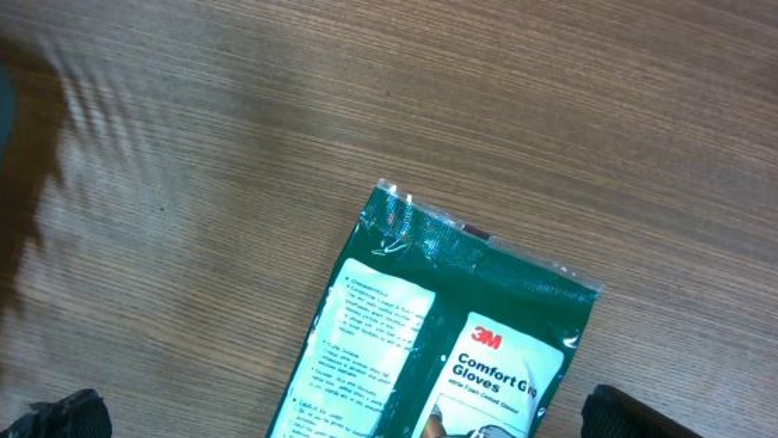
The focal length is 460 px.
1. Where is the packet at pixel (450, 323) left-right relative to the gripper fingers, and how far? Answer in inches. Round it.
Right 2 in
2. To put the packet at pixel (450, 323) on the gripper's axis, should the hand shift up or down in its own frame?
Down
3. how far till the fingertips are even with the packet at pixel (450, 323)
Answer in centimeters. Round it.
13 cm
